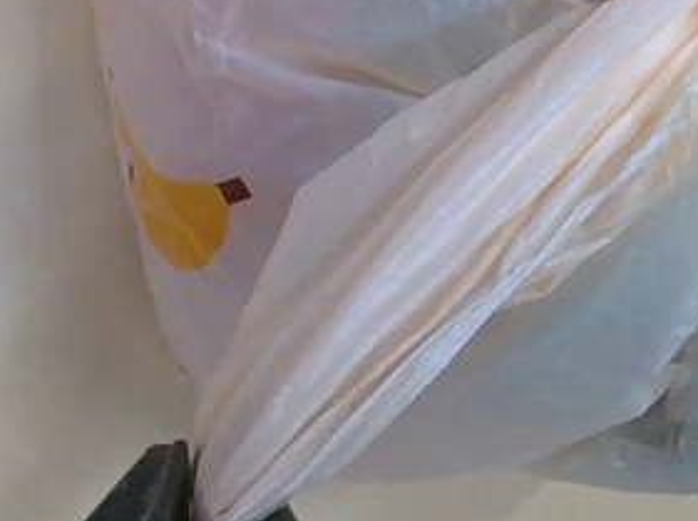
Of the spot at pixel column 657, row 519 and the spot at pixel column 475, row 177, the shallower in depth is the spot at pixel column 475, row 177.
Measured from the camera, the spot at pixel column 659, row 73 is 13.3 cm away.
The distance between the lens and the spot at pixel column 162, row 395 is 26.3 cm.
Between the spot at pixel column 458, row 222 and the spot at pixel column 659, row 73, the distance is 3.4 cm.
